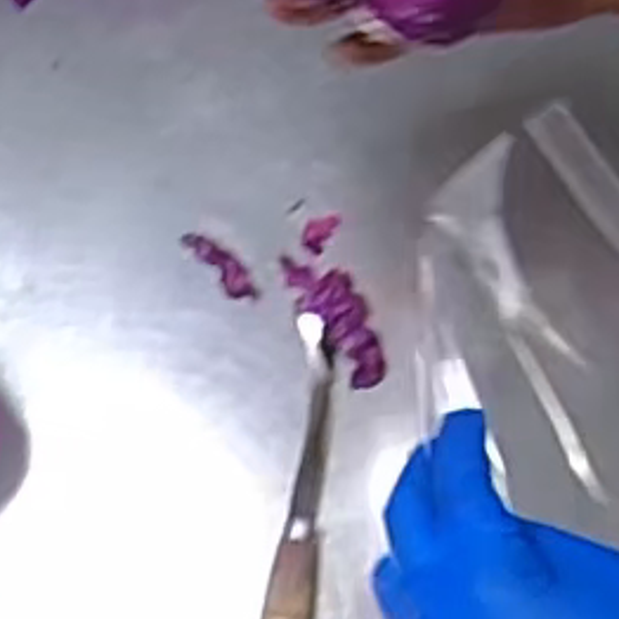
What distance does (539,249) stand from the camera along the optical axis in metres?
0.685

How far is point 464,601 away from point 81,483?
14.36 inches

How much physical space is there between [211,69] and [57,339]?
18.3 cm

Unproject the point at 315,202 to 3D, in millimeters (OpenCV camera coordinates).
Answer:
(3, -61, 743)

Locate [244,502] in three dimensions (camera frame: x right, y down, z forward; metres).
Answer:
(-0.035, 0.103, 0.704)

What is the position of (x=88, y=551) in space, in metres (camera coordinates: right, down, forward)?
(-0.119, 0.130, 0.705)

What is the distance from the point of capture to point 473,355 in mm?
650

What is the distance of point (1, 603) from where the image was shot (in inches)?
27.33

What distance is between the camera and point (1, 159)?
75.8 centimetres

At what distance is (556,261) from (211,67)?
23.3cm

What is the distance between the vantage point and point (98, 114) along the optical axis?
0.769 metres

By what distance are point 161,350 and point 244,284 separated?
0.058 meters

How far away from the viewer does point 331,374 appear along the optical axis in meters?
0.706

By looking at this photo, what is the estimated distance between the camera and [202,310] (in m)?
0.725

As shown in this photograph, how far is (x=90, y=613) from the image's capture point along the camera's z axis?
693 mm

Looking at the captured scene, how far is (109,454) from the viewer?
2.347 ft

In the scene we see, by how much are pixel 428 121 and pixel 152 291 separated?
0.601 feet

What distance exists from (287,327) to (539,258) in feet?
0.458
